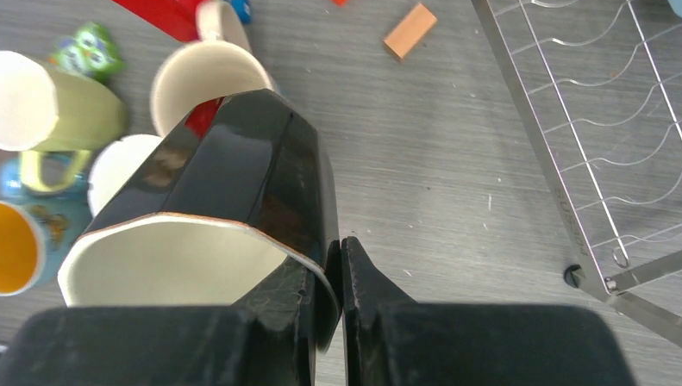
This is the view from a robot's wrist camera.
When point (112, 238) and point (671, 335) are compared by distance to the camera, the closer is point (112, 238).
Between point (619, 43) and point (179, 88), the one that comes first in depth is point (179, 88).
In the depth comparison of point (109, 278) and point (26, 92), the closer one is point (109, 278).
